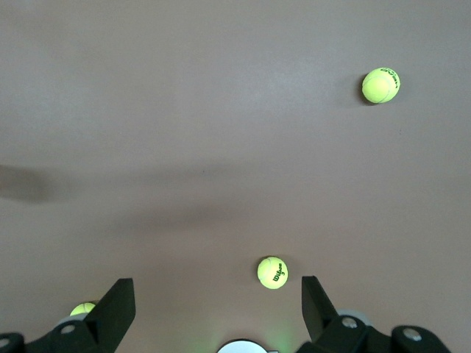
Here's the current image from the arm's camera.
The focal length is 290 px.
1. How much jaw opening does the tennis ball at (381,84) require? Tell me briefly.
The real width of the tennis ball at (381,84) is roughly 2.6 inches.
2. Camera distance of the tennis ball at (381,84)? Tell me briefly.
The tennis ball at (381,84) lies at roughly 21.1 inches from the camera.
